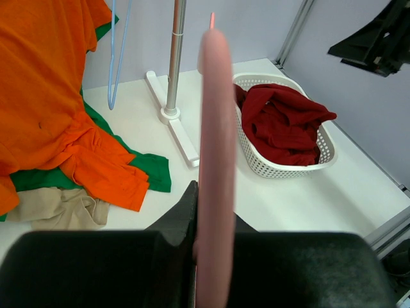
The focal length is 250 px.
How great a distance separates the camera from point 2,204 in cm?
35.4

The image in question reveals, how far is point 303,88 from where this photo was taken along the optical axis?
1003 mm

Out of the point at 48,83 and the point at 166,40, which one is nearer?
the point at 48,83

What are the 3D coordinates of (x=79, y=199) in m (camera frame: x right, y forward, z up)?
(-0.255, 0.502, -0.087)

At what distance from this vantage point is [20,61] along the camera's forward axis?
0.366 metres

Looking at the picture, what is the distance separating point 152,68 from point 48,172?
0.438 m

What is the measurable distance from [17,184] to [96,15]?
0.401m

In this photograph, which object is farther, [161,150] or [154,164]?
[161,150]

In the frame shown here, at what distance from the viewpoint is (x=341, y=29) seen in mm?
807

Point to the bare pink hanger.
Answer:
(214, 128)

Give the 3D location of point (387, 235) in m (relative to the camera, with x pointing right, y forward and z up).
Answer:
(0.455, 0.617, -0.198)

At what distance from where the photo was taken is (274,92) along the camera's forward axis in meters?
0.610

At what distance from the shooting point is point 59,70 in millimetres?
484

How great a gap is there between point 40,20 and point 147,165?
0.331 m

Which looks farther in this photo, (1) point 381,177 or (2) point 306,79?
(2) point 306,79

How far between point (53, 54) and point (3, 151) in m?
0.200

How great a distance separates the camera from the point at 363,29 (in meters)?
0.401

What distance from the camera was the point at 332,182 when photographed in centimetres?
68.4
